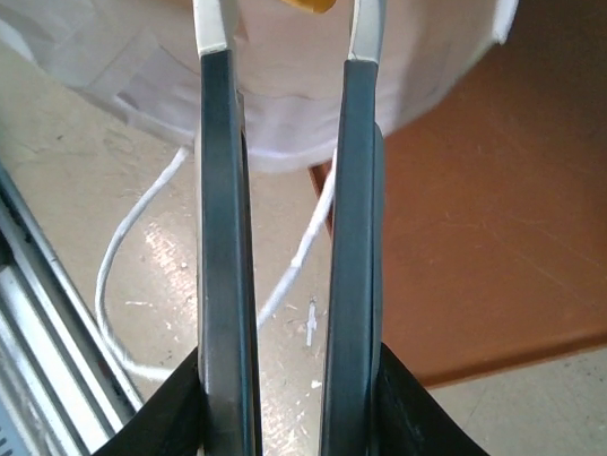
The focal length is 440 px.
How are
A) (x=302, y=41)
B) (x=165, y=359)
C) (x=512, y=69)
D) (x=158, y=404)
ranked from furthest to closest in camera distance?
(x=165, y=359) > (x=512, y=69) > (x=302, y=41) > (x=158, y=404)

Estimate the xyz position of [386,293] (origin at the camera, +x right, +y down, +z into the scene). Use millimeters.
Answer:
(60, 47, 326)

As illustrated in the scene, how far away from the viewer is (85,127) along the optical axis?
363 mm

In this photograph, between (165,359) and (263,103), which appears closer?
(263,103)

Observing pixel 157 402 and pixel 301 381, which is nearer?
pixel 157 402

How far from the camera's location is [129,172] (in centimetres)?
35.8

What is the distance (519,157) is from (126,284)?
0.315 metres

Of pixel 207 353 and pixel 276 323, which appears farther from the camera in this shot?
pixel 276 323

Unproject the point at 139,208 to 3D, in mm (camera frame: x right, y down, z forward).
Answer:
(-133, -16, 354)

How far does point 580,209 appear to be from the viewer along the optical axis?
30.8 cm

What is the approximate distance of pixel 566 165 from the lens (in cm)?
30.9

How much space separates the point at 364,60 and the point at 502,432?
0.314 meters

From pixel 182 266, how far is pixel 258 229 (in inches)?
2.72

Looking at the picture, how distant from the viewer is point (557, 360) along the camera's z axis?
12.34 inches

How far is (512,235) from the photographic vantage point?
0.314 metres

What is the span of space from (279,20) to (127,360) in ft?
0.930

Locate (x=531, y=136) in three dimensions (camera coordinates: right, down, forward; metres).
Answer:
(0.159, -0.064, 0.311)

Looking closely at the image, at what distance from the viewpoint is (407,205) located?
0.323 m

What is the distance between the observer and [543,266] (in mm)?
311

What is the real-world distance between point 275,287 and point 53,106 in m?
0.246

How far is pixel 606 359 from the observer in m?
0.310

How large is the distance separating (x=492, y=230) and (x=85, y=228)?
319mm

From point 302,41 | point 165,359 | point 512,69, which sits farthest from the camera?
point 165,359
